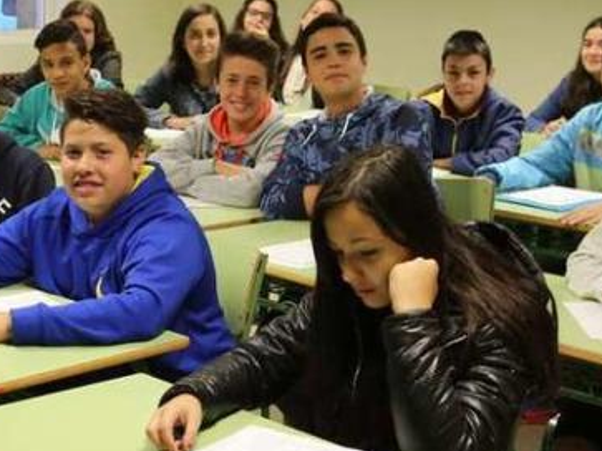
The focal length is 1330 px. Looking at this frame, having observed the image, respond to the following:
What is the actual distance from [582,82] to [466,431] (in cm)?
485

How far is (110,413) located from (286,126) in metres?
2.52

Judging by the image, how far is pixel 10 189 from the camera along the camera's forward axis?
3.74 m

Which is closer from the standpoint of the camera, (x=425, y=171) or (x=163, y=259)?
(x=425, y=171)

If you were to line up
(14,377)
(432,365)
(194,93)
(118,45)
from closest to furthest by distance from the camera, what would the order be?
(432,365), (14,377), (194,93), (118,45)

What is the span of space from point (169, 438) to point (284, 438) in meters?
0.20

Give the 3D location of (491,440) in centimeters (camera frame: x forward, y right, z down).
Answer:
(210, 29, 33)

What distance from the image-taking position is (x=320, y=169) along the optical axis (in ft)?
13.9

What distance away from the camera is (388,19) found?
920 cm

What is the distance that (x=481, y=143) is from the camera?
5.65 metres

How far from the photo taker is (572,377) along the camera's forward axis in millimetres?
2997

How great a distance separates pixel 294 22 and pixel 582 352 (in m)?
7.16

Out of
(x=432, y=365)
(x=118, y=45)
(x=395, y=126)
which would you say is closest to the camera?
(x=432, y=365)

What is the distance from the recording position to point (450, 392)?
209cm

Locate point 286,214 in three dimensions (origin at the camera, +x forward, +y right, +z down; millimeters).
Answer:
(4320, -49, -35)

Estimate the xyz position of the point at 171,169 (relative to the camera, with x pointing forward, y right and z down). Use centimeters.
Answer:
(474, -46, -20)

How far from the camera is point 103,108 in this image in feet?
9.73

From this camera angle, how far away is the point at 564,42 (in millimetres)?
8365

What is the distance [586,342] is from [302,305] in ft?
2.63

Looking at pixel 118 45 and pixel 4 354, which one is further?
pixel 118 45

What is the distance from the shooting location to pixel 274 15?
25.1ft

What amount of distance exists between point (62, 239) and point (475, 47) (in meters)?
2.76

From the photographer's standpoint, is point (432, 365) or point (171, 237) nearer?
point (432, 365)
